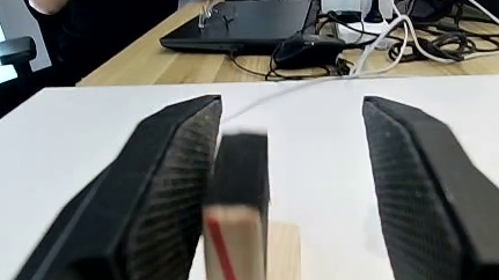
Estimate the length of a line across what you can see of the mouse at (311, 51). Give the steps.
Real size ≈ 10.1 cm
Edge pixels: (274, 51), (342, 51)
Size in pixels = 342 - 274 = 68 px
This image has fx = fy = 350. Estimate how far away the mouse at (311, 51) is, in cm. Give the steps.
Distance = focal length * real size / size in pixels = 350 * 10.1 / 68 = 52.0 cm
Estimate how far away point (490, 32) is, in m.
0.645
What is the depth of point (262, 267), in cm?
7.2
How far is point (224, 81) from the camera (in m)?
0.486
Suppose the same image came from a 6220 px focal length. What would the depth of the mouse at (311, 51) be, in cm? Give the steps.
Distance = focal length * real size / size in pixels = 6220 * 10.1 / 68 = 923.9 cm
